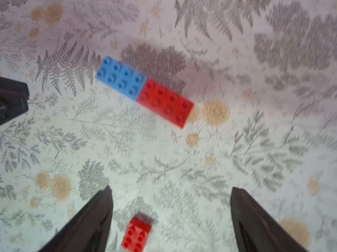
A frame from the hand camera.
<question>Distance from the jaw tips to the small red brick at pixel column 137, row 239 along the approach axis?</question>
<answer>2.6in</answer>
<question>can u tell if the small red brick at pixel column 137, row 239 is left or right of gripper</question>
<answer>left</answer>
